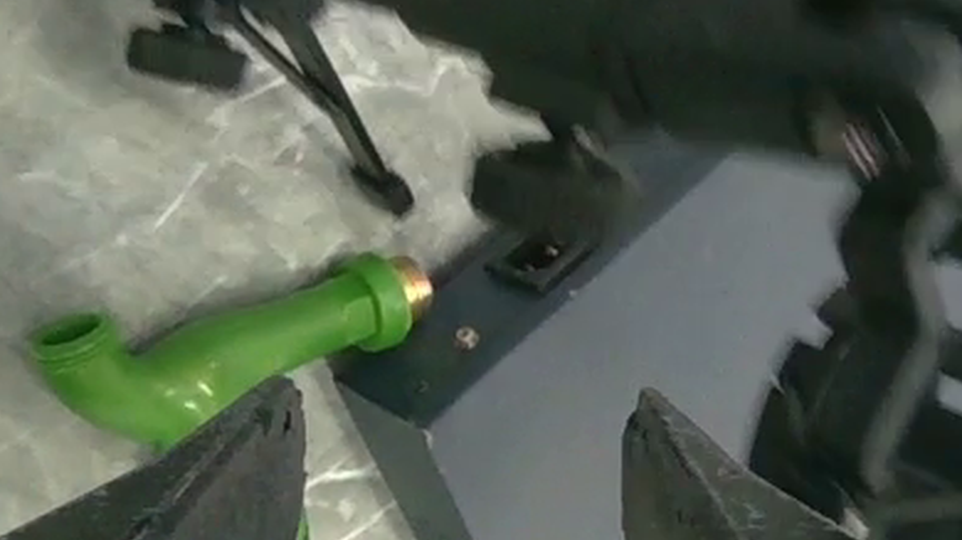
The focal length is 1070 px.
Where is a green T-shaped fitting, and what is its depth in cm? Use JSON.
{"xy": [151, 393], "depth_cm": 25.3}
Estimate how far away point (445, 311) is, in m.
0.31
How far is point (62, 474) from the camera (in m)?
0.27
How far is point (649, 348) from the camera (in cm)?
33.2
